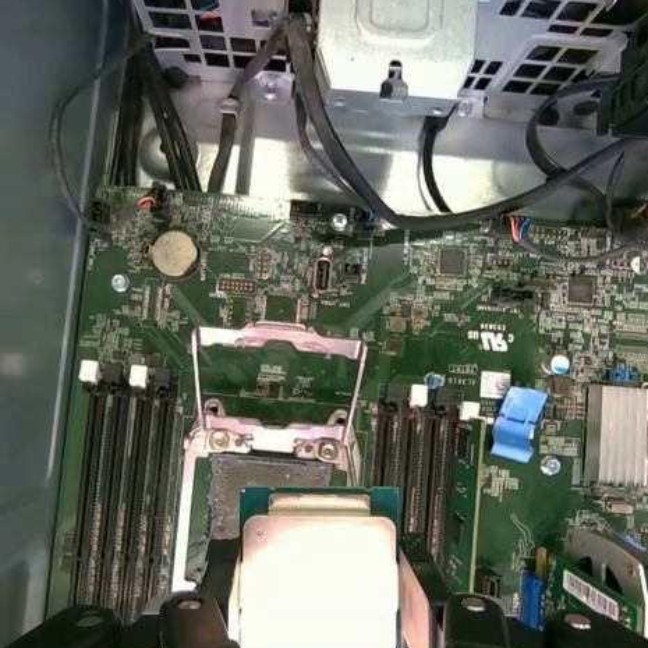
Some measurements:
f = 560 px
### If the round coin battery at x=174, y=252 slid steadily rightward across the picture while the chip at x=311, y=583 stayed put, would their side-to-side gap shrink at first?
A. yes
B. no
A. yes

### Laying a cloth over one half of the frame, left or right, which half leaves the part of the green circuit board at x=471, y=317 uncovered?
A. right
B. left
B. left

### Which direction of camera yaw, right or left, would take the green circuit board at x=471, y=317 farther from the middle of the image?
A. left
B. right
A. left

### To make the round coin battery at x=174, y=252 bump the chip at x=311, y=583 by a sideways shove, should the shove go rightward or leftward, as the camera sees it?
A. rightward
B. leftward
A. rightward

